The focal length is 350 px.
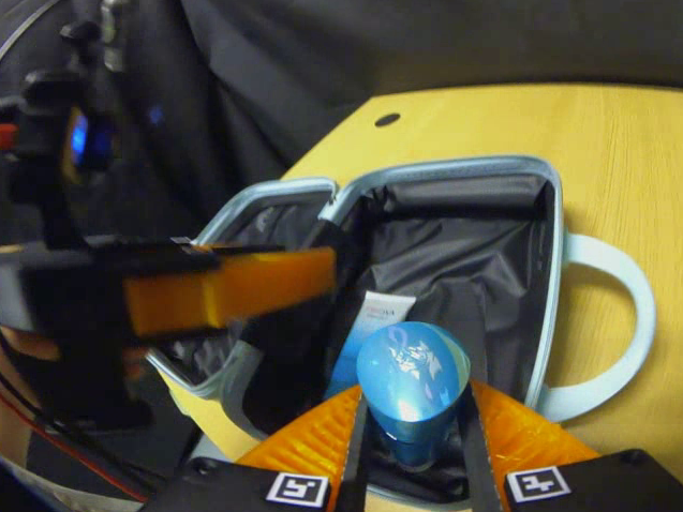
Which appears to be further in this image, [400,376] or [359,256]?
[359,256]

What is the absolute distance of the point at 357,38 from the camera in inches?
23.32

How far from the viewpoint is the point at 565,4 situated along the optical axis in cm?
31.5

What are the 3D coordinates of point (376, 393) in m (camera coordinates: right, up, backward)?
(0.009, -0.050, -0.101)

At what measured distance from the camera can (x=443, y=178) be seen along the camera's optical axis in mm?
345

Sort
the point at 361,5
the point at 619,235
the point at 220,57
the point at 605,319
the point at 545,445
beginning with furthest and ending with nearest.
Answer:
the point at 220,57, the point at 361,5, the point at 619,235, the point at 605,319, the point at 545,445

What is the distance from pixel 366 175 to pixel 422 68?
41.2 cm

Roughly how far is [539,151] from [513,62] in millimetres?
254

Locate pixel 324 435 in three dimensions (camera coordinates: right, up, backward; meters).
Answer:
(-0.009, -0.070, -0.104)

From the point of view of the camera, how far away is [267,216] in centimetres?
51.8

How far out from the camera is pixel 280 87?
2.656 ft

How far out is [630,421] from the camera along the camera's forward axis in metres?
0.17

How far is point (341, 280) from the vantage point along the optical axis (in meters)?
0.36

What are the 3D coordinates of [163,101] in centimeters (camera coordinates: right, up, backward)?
(-50.4, 44.3, -74.5)

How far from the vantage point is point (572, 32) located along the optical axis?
35.7cm

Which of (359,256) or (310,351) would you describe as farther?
(359,256)

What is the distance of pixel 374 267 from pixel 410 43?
52.4cm

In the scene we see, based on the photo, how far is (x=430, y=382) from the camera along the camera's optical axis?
9.6cm

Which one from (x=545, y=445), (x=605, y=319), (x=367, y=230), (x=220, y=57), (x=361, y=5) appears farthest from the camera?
(x=220, y=57)

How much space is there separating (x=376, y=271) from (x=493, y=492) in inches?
12.72

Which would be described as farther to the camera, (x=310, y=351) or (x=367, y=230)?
(x=367, y=230)

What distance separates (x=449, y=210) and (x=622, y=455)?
333mm

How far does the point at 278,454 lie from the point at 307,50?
85.4cm
